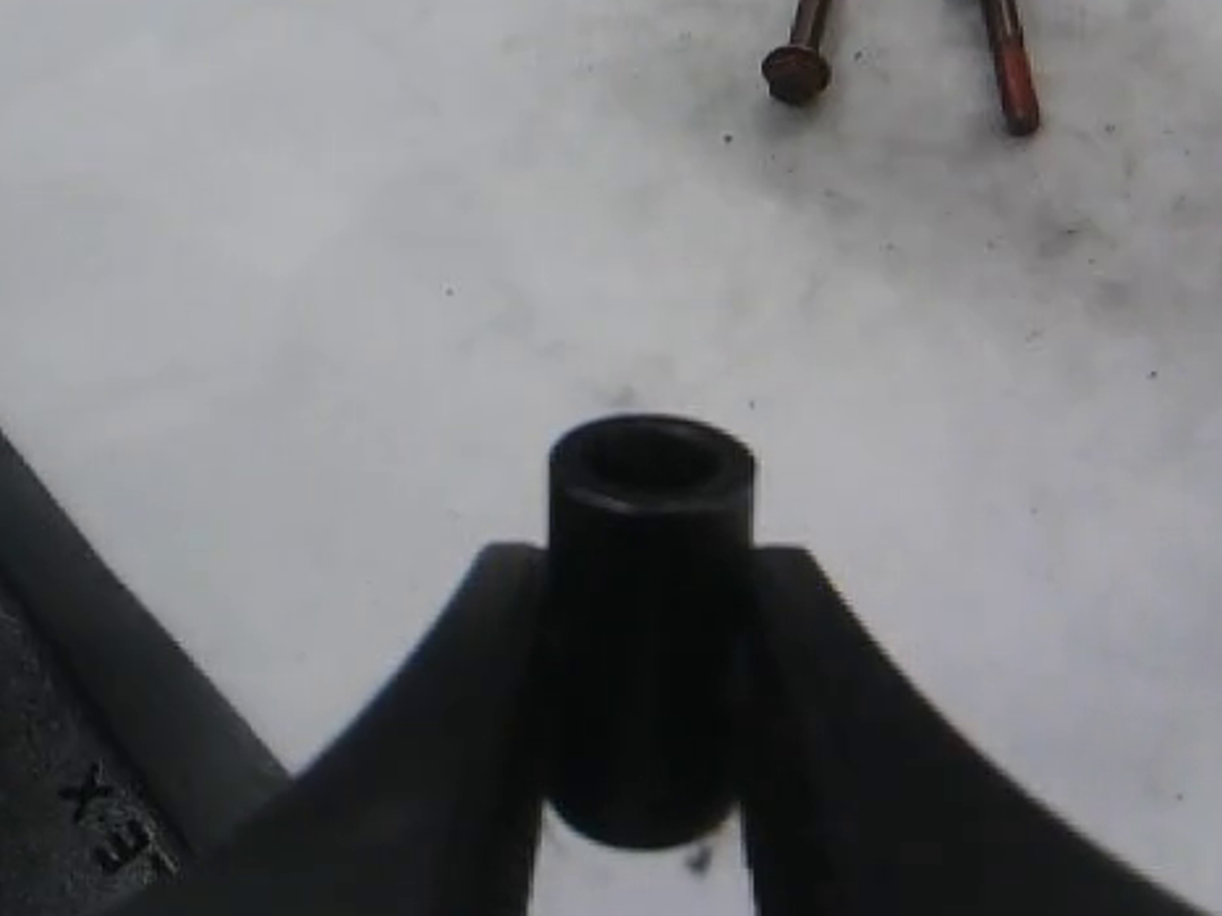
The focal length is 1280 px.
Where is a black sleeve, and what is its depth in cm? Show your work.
Pixel: (650, 629)
Endpoints: (650, 417), (650, 849)
Apparent size = 849 - 417 = 432 px
Actual size ≈ 3.7 cm
Depth = focal length × actual size / apparent size = 1280 × 3.7 / 432 = 11.0 cm
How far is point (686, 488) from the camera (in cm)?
11.7
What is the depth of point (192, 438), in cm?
35.8
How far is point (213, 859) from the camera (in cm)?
6.9
